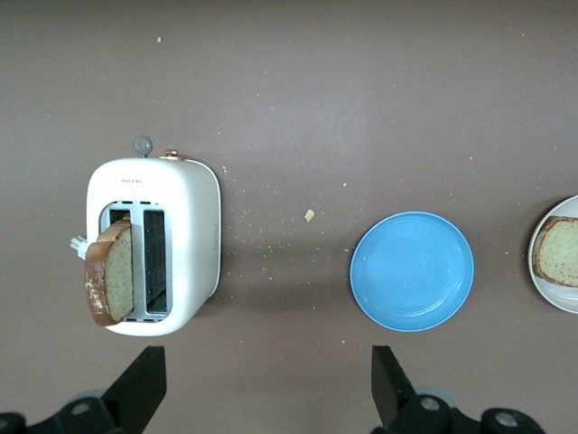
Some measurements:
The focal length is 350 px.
Operator: What's the blue plate's width, in centimeters?
Robot: 19.6
Operator: What's nearer the camera in this picture, the blue plate or the bread slice @ 109,255?
Robot: bread slice
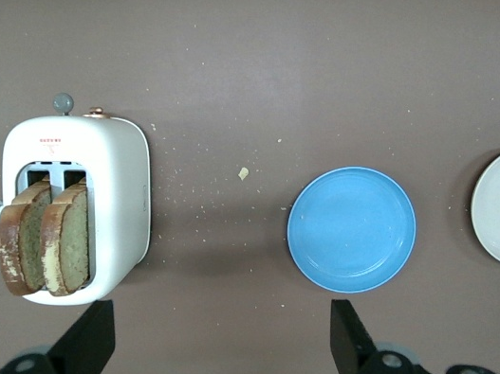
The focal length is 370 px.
Operator: What's nearer the camera in this picture, the blue plate or the slice @ 19,223?
Robot: slice
